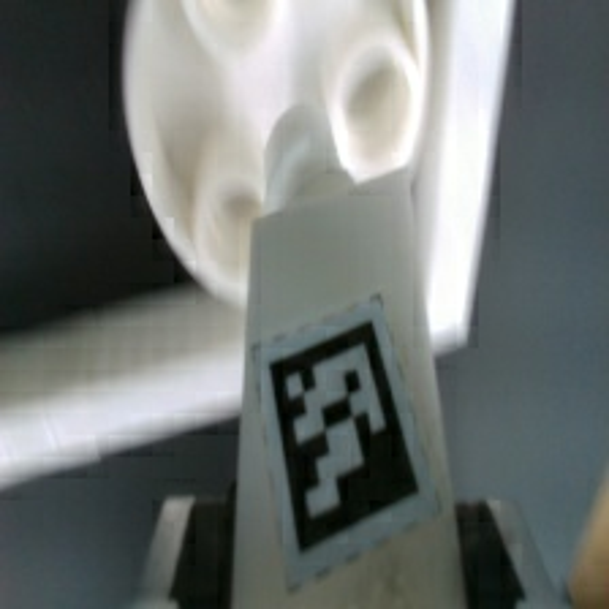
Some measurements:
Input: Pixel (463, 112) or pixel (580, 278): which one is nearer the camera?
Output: pixel (463, 112)
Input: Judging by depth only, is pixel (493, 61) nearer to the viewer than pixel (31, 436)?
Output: yes
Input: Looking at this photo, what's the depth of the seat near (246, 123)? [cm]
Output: approximately 17.3 cm
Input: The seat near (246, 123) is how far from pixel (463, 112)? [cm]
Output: approximately 8.3 cm
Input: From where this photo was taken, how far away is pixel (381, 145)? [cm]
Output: approximately 17.0 cm
